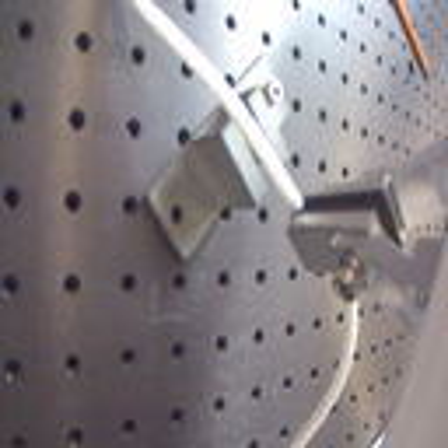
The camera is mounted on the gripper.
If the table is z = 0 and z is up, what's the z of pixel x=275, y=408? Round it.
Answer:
Approximately 0 inches.
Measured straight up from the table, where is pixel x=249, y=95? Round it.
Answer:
Approximately 1 inch.
